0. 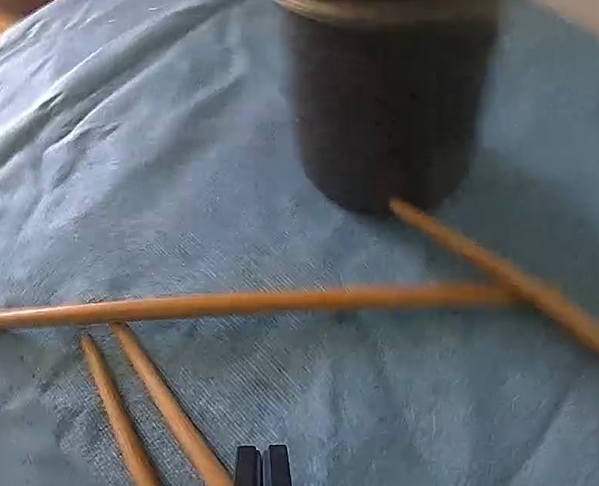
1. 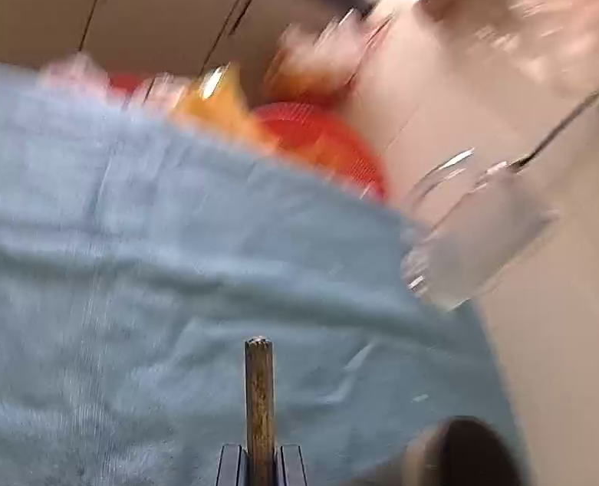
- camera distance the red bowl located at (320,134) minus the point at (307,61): -21.7 centimetres.
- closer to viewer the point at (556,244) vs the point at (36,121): The point at (36,121).
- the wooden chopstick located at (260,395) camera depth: 11.7 centimetres.
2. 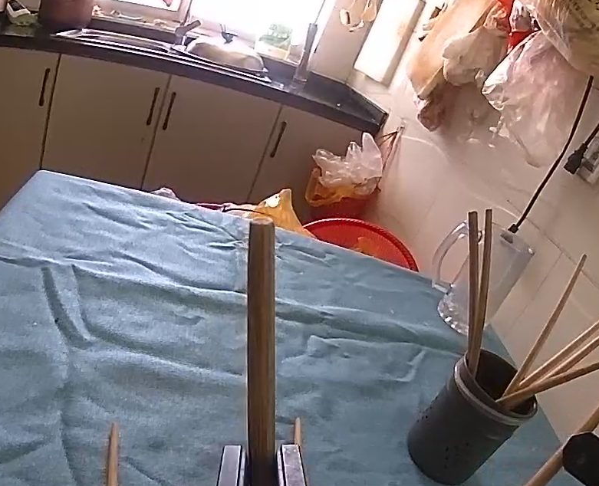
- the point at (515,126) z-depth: 79.3 centimetres.
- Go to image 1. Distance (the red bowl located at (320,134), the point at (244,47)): 55.6 centimetres.
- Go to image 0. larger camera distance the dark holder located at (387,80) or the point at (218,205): The point at (218,205).
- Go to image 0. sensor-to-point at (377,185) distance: 17.2 centimetres.
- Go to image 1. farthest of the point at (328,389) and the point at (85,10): The point at (85,10).
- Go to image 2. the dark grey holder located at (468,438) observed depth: 34.6 centimetres.
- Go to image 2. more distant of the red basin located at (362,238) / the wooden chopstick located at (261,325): The red basin.
